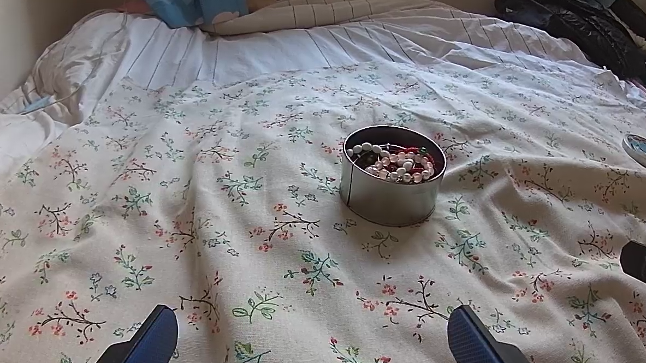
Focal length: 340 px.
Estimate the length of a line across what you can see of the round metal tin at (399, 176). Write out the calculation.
True size: about 9.1 cm
Edges: (342, 173), (443, 179)
Size in the image = sqrt((443 - 342)^2 + (179 - 173)^2) = 101 px
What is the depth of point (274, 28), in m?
0.83
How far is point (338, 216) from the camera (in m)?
0.30
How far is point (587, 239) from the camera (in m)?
0.24
